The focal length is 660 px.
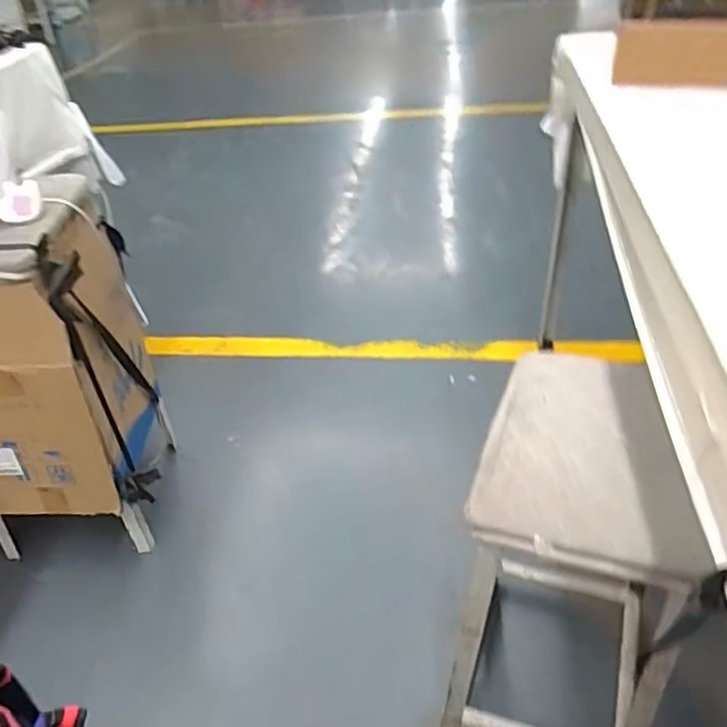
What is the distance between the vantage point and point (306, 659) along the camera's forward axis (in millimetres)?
1151

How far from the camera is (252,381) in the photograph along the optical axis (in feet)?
5.233

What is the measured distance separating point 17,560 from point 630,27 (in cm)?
143.3

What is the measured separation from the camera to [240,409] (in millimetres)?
1517

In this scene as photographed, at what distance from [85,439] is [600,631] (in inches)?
33.51

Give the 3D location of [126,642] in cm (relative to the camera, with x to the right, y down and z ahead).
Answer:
(-43.5, 51.5, 114.6)

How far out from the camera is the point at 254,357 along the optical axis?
1.721 metres

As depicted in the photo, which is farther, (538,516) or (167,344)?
(167,344)

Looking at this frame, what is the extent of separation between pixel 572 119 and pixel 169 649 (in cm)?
133.0

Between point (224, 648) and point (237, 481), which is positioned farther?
point (237, 481)

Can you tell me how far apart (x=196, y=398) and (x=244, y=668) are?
629mm

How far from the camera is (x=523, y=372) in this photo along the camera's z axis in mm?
852

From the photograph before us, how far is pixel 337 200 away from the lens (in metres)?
2.687

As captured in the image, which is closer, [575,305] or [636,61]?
[636,61]

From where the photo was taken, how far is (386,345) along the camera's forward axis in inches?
70.76

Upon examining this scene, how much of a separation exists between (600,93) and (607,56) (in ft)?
0.237

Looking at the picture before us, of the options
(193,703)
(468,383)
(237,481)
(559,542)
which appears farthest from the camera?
(468,383)

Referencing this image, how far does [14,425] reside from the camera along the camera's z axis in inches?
39.27

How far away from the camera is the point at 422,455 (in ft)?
4.701

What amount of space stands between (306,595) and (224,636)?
16.9 centimetres

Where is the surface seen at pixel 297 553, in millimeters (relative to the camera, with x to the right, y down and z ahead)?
(-127, 369, 1245)

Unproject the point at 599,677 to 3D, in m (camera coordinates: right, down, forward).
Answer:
(0.347, 0.463, 0.948)

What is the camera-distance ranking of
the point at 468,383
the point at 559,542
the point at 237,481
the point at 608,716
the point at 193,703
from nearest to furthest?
the point at 559,542
the point at 608,716
the point at 193,703
the point at 237,481
the point at 468,383
